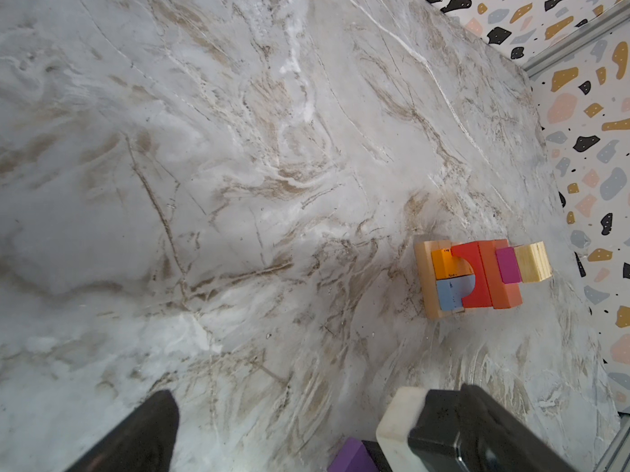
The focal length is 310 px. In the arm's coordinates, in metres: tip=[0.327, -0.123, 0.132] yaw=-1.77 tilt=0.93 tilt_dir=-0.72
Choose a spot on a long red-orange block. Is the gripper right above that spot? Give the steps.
Long red-orange block: pixel (466, 251)
Going straight down, the gripper lands at: (207, 373)
Error right in the picture ≈ 0.232 m
Error up in the picture ≈ 0.096 m
Picture right, in the arm's axes = (cos(yaw), sin(yaw)) = (cos(-1.77), sin(-1.77)) = (-0.198, -0.980)
Picture up, in the arm's axes = (-sin(yaw), cos(yaw)) = (0.980, -0.198)
Move = error right × picture right + error up × picture up = 0.232 × (-0.198, -0.980) + 0.096 × (0.980, -0.198) = (0.048, -0.246) m
New position = tip + move = (0.327, -0.123) + (0.048, -0.246) = (0.375, -0.369) m
Distance to move = √(0.048² + (-0.246)²) = 0.251 m
Lined up (within 0.02 m)? 0.251 ≥ 0.02, so no
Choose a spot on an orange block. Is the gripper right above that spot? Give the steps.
Orange block: pixel (505, 294)
Going straight down, the gripper lands at: (207, 373)
Error right in the picture ≈ 0.240 m
Error up in the picture ≈ 0.054 m
Picture right, in the arm's axes = (cos(yaw), sin(yaw)) = (cos(-1.77), sin(-1.77)) = (-0.198, -0.980)
Picture up, in the arm's axes = (-sin(yaw), cos(yaw)) = (0.980, -0.198)
Move = error right × picture right + error up × picture up = 0.240 × (-0.198, -0.980) + 0.054 × (0.980, -0.198) = (0.005, -0.246) m
New position = tip + move = (0.327, -0.123) + (0.005, -0.246) = (0.332, -0.369) m
Distance to move = √(0.005² + (-0.246)²) = 0.246 m
Lined up (within 0.02 m)? 0.246 ≥ 0.02, so no
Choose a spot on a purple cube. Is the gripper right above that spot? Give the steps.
Purple cube: pixel (352, 471)
Going straight down, the gripper lands at: (207, 373)
Error right in the picture ≈ 0.105 m
Error up in the picture ≈ -0.066 m
Picture right, in the arm's axes = (cos(yaw), sin(yaw)) = (cos(-1.77), sin(-1.77)) = (-0.198, -0.980)
Picture up, in the arm's axes = (-sin(yaw), cos(yaw)) = (0.980, -0.198)
Move = error right × picture right + error up × picture up = 0.105 × (-0.198, -0.980) + (-0.066) × (0.980, -0.198) = (-0.085, -0.090) m
New position = tip + move = (0.327, -0.123) + (-0.085, -0.090) = (0.242, -0.213) m
Distance to move = √((-0.085)² + (-0.090)²) = 0.124 m
Lined up (within 0.02 m)? 0.124 ≥ 0.02, so no
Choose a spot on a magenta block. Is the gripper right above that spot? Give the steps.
Magenta block: pixel (505, 255)
Going straight down, the gripper lands at: (207, 373)
Error right in the picture ≈ 0.233 m
Error up in the picture ≈ 0.085 m
Picture right, in the arm's axes = (cos(yaw), sin(yaw)) = (cos(-1.77), sin(-1.77)) = (-0.198, -0.980)
Picture up, in the arm's axes = (-sin(yaw), cos(yaw)) = (0.980, -0.198)
Move = error right × picture right + error up × picture up = 0.233 × (-0.198, -0.980) + 0.085 × (0.980, -0.198) = (0.037, -0.245) m
New position = tip + move = (0.327, -0.123) + (0.037, -0.245) = (0.364, -0.368) m
Distance to move = √(0.037² + (-0.245)²) = 0.248 m
Lined up (within 0.02 m)? 0.248 ≥ 0.02, so no
